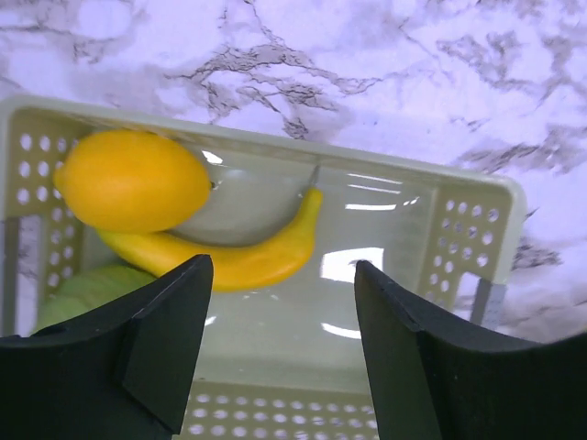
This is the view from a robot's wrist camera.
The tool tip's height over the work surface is one hundred thirty-seven millimetres.
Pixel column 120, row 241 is thirty-six millimetres above the work surface.
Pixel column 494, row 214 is seventy-one millimetres above the work surface.
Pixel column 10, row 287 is seventy-one millimetres above the work surface.
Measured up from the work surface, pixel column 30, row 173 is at sixty-two millimetres.
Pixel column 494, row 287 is eighty-two millimetres above the work surface.
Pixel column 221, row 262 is thirty-six millimetres above the work surface.
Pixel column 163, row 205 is sixty millimetres above the work surface.
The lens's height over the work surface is two hundred eighty millimetres.
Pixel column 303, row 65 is zero millimetres above the work surface.
